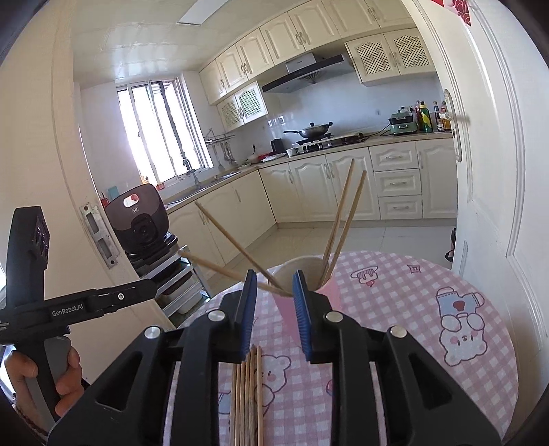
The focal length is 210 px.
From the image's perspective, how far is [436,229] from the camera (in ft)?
4.471

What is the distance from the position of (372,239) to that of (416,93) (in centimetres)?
149.0

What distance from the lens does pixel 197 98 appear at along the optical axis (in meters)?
2.252

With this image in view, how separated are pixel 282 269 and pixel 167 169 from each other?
227.8 cm

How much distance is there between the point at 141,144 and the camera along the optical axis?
183.1 centimetres

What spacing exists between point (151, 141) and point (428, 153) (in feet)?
8.642

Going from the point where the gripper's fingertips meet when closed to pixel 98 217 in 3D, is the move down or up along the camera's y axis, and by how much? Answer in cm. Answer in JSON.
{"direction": "up", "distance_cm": 4.8}

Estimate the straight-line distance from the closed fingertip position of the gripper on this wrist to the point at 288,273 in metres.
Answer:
0.144

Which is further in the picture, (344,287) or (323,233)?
(323,233)

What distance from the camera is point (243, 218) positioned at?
2.091 meters

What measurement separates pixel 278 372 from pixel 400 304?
0.655 ft

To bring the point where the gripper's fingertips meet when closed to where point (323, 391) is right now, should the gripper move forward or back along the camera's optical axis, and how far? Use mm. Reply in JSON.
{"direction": "forward", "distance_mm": 54}

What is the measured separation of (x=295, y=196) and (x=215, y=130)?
1378mm

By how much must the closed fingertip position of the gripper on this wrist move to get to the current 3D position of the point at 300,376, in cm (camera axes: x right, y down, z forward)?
(3.2, 15.6, 8.6)

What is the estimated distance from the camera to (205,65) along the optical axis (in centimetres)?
208.8

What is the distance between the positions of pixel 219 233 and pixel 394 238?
150.5 cm

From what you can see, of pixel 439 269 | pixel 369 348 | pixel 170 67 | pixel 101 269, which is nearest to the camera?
pixel 369 348

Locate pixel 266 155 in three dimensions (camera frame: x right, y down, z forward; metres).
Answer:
(-0.085, -0.852, 2.562)

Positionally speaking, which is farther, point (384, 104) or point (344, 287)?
point (384, 104)

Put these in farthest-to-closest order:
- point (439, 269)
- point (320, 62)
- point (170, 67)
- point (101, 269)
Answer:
point (170, 67)
point (320, 62)
point (101, 269)
point (439, 269)

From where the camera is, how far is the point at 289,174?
6.812 feet

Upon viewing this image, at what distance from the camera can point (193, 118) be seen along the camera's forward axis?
2.259 metres

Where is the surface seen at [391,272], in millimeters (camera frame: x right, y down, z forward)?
(207, 87, 325)

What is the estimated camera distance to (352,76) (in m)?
1.665

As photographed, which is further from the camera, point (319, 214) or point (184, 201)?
point (319, 214)

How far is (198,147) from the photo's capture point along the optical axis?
237.7 centimetres

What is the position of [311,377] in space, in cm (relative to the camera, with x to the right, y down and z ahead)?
(4.7, 19.0, 20.9)
